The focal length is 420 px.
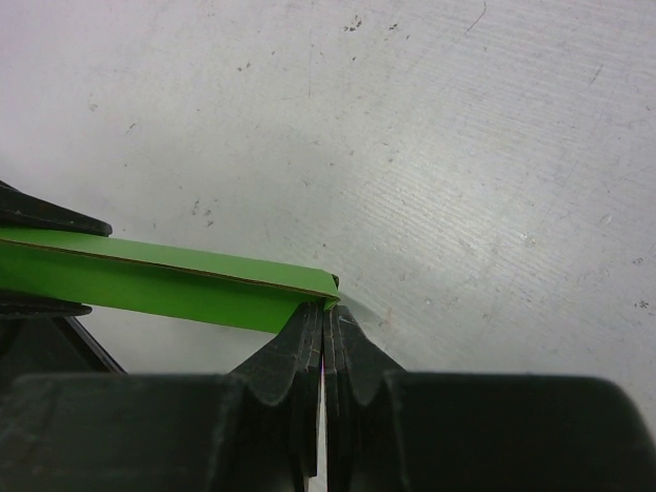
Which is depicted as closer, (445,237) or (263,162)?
(445,237)

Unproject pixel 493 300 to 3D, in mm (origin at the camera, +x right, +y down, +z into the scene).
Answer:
(77, 26, 195)

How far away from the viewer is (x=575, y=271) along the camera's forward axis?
0.184m

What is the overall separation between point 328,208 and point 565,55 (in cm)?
14.1

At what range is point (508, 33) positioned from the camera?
0.704ft

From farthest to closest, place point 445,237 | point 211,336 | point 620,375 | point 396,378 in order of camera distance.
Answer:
point 211,336 → point 445,237 → point 620,375 → point 396,378

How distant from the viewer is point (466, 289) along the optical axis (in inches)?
7.87

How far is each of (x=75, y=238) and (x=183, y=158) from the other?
0.157 metres

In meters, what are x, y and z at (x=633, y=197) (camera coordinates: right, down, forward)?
(0.134, -0.021, 0.180)

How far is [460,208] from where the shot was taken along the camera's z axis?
0.682ft

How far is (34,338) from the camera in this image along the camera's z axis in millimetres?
310

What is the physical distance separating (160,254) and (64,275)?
1.25 inches

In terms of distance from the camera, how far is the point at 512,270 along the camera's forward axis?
7.62 inches

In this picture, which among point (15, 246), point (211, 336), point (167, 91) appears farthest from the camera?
point (167, 91)

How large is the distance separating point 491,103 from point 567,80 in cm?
3.5

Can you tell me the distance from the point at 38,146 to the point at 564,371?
419mm

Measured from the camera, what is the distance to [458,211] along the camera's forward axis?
20.8cm

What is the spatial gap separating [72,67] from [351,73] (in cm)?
26.6

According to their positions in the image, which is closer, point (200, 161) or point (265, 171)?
point (265, 171)

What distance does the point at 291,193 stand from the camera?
24.7 cm

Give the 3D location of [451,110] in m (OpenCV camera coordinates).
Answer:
(0.065, -0.072, 0.219)

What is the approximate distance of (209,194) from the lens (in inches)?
10.67
